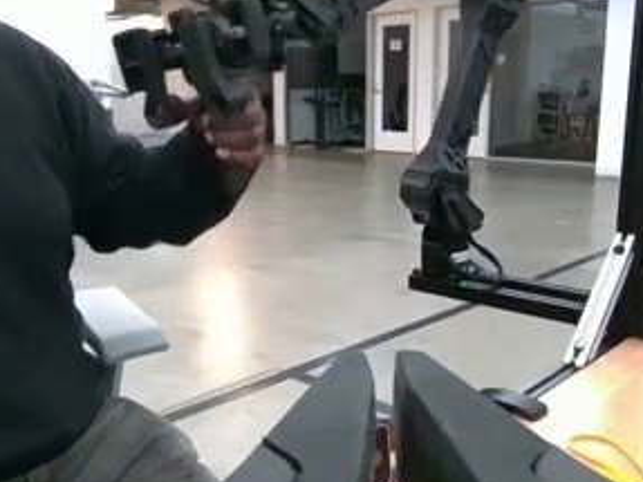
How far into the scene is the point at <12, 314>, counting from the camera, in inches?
23.4 in.
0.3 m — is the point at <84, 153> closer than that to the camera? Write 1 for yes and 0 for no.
0
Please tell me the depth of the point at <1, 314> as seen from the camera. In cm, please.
58.4 cm.
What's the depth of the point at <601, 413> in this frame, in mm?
591 mm.
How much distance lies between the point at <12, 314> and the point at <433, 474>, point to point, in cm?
58.3 cm.
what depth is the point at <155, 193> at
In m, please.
0.662 m.
